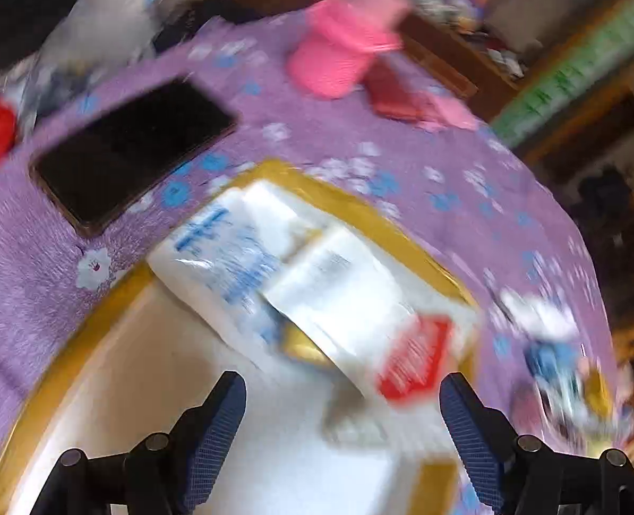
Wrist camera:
**Question:** depth of point x=422, y=394
**Answer:** about 5.7 inches

**Question:** Check: point x=466, y=69 nearer than 20 inches to camera?
**Answer:** no

**Question:** Work out how far point x=394, y=198 is from the camera's viewpoint.
**Answer:** about 11.9 inches

**Question:** From where this photo was taken, how far away is point x=467, y=447?
**Answer:** about 2.9 inches

**Question:** Which is more close to camera, point x=491, y=158 or point x=386, y=206?
**Answer:** point x=386, y=206

**Question:** What's the distance to point x=605, y=417 from the camera position?
**Answer:** about 10.4 inches

**Question:** Judging from the image, how far is point x=394, y=198 from point x=466, y=69?
**Answer:** about 38.0 inches

